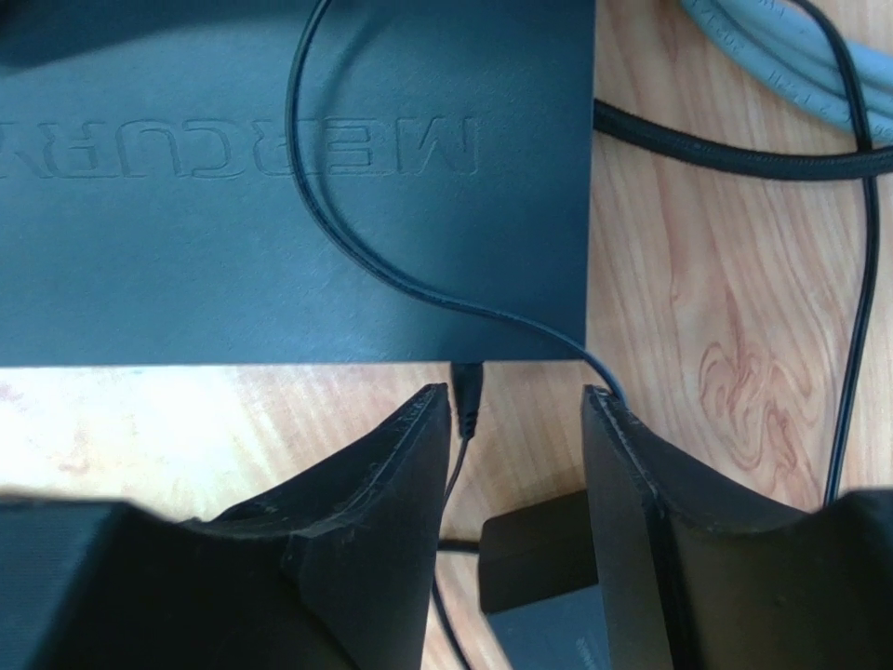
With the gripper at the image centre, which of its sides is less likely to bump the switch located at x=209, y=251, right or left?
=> Right
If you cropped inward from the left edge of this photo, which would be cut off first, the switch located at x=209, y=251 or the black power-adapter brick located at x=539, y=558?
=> The switch
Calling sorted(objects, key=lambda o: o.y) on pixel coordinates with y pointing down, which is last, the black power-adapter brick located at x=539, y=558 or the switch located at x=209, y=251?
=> The black power-adapter brick
